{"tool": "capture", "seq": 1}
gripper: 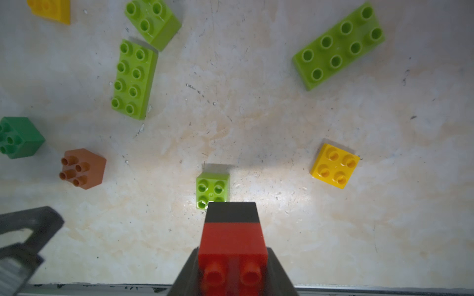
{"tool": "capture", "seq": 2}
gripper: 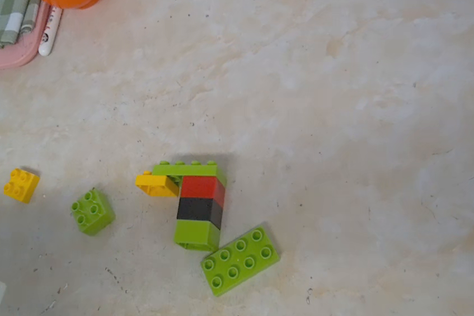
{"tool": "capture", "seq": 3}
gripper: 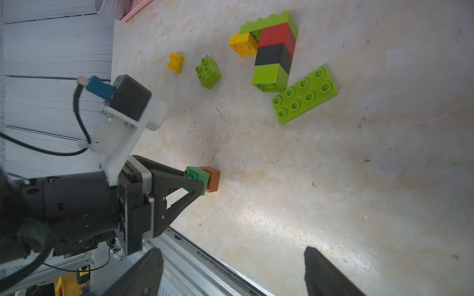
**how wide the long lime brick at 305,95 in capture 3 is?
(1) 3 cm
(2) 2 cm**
1

